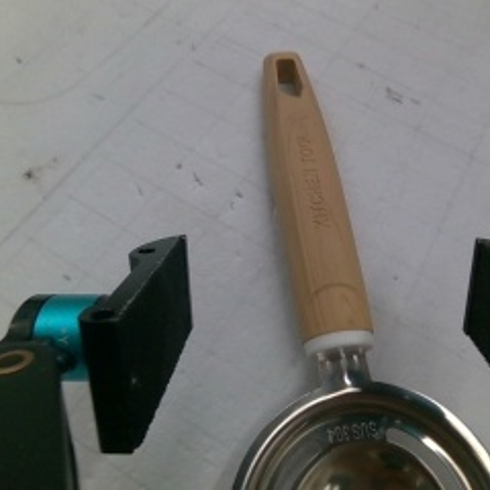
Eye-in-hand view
Gust hitting the small steel strainer at x=366, y=433 on its centre-facing side: would it move left or right in the photo?
(1) left
(2) right
(2) right
Compared with panning left, does panning the camera right carry less or more chance of the small steel strainer at x=366, y=433 blocking the middle of the view?
(1) more
(2) less
(1) more
